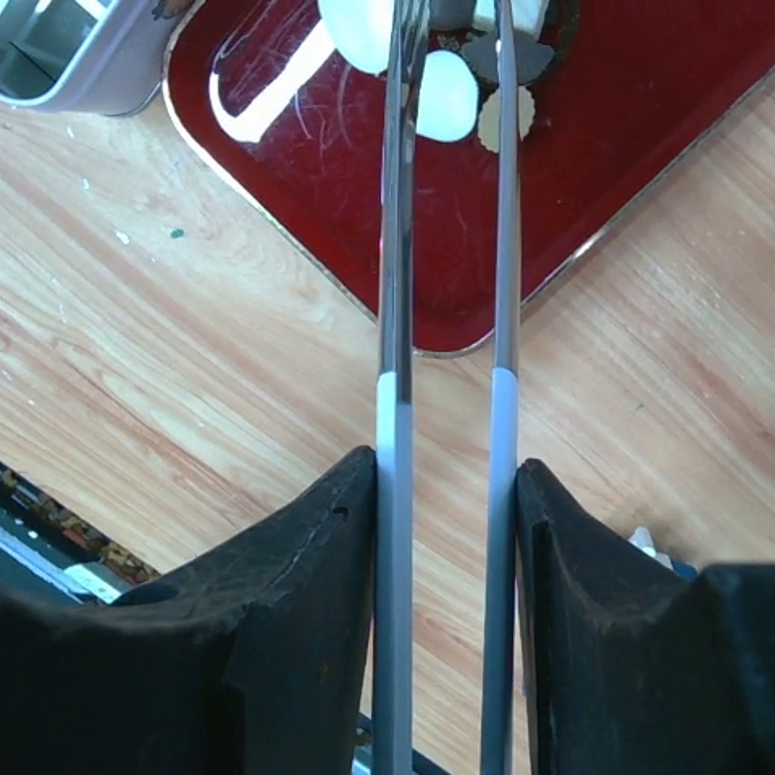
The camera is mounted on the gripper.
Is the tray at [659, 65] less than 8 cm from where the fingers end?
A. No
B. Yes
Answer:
A. No
